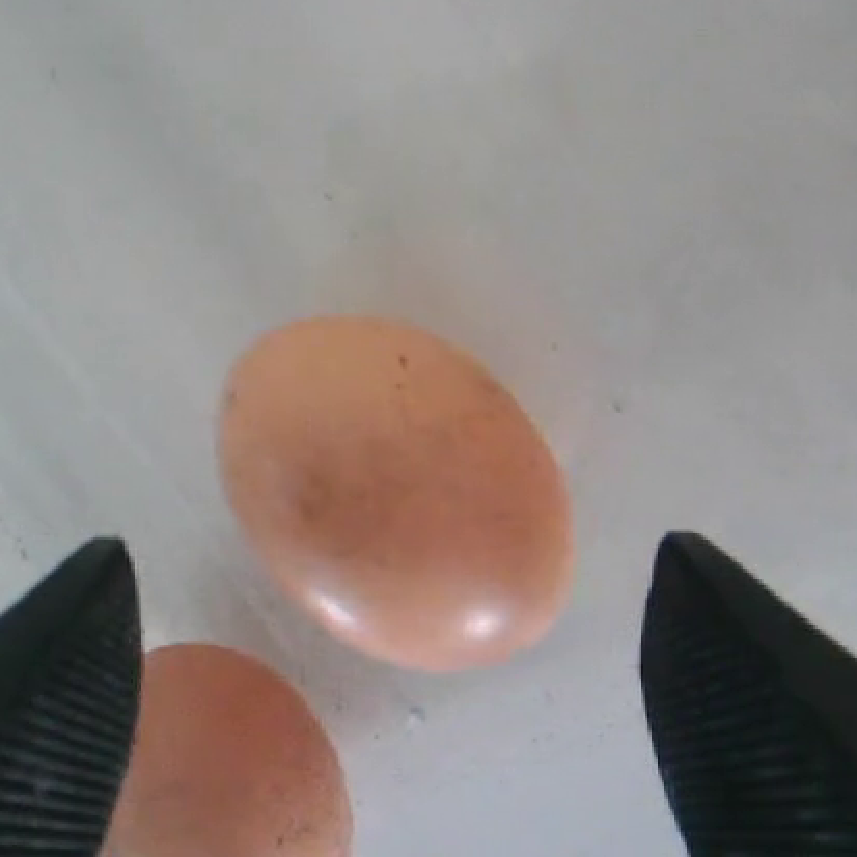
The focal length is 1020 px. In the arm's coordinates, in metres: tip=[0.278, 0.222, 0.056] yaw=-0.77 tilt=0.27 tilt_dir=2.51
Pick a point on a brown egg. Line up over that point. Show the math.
Brown egg: pixel (405, 478)
Going straight down, the gripper lands at: (415, 543)
Offset right in the image ≈ -0.002 m
Offset up in the image ≈ 0.008 m
Image right, in the arm's axes = (cos(yaw), sin(yaw)) = (cos(-0.77), sin(-0.77)) = (0.718, -0.696)
Image up, in the arm's axes = (-sin(yaw), cos(yaw)) = (0.696, 0.718)
Move = offset right × image right + offset up × image up = -0.002 × (0.718, -0.696) + 0.008 × (0.696, 0.718) = (0.004, 0.007) m
Goal = tip + move = (0.278, 0.222) + (0.004, 0.007) = (0.282, 0.229) m
Distance to move = √(0.004² + 0.007²) = 0.008 m
Lined up before moving (within 0.02 m)? 0.008 < 0.02, so yes
